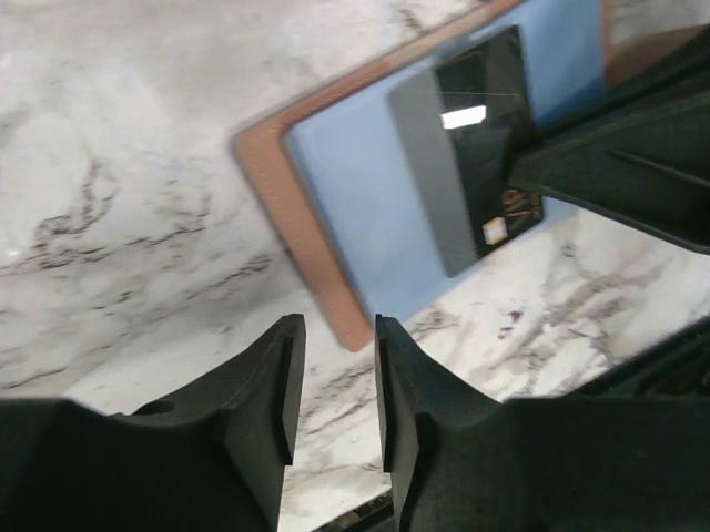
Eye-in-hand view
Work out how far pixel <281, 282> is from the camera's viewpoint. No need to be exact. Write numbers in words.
seventeen centimetres
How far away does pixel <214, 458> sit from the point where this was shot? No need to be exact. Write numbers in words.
seven centimetres
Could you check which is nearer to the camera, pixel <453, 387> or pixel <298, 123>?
pixel <453, 387>
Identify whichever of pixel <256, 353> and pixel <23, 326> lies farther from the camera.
pixel <23, 326>
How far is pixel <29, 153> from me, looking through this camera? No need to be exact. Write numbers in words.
eleven centimetres
